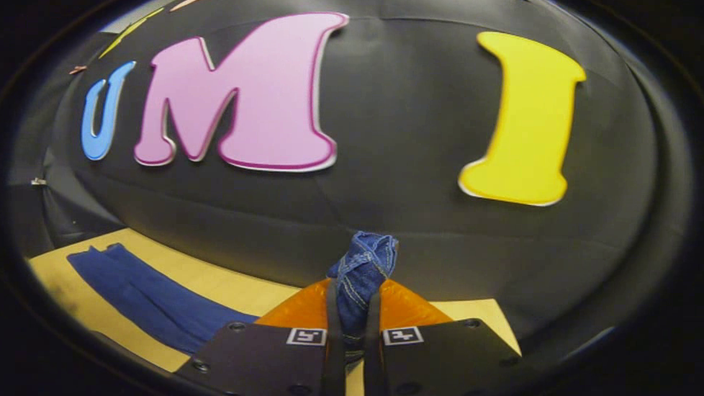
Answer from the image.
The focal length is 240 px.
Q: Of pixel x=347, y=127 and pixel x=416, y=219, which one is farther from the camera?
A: Pixel x=416, y=219.
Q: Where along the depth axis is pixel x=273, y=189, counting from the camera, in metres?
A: Around 0.385m.
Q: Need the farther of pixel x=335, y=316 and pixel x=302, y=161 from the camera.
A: Pixel x=302, y=161.
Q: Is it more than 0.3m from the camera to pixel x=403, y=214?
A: Yes.
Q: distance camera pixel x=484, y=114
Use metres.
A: Around 0.264m.
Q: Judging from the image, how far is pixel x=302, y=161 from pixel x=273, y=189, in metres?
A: Around 0.088m.
